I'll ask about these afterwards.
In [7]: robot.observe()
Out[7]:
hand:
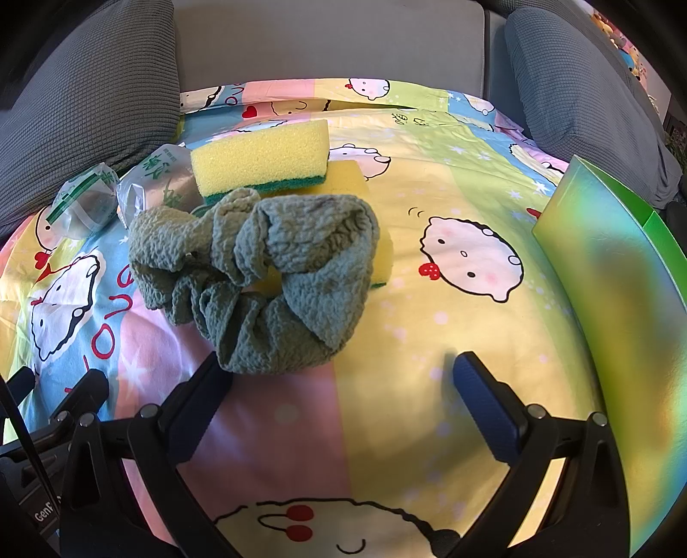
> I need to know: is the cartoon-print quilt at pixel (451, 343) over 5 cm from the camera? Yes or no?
yes
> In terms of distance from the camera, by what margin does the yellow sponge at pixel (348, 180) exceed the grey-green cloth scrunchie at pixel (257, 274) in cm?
Around 5.9 cm deeper.
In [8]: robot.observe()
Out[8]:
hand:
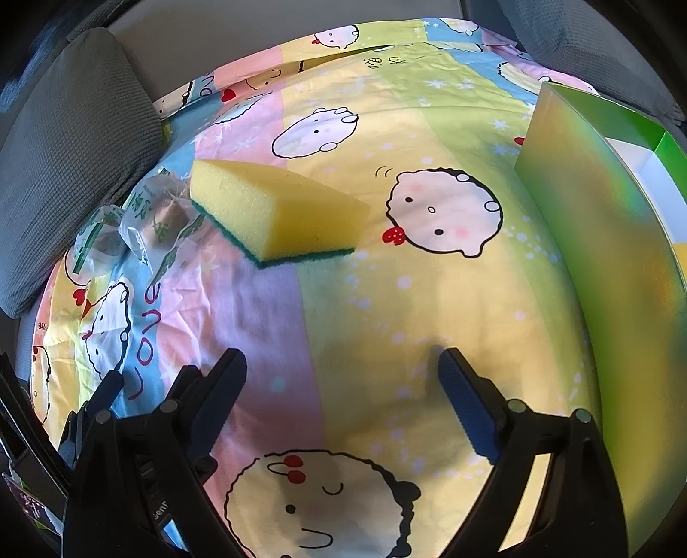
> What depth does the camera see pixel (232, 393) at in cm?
About 9.2 cm.
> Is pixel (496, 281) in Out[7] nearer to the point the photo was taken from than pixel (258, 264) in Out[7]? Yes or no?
no
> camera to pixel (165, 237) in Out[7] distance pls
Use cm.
Looks like 7.4 cm.
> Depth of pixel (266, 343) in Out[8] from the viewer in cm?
About 13.6 cm from the camera.
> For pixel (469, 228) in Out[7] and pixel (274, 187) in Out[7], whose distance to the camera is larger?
The farther one is pixel (469, 228) in Out[7].
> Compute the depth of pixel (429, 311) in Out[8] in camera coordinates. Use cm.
That's 12.3 cm.
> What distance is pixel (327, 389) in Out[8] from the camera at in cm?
Roughly 11.9 cm.
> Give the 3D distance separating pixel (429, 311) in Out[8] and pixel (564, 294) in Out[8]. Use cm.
It comes to 8.1 cm.
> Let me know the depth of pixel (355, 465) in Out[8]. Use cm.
Around 10.0 cm.
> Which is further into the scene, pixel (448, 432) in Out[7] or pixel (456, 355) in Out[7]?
Pixel (456, 355) in Out[7] lies farther out.
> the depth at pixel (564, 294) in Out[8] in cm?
Its depth is about 10.6 cm.
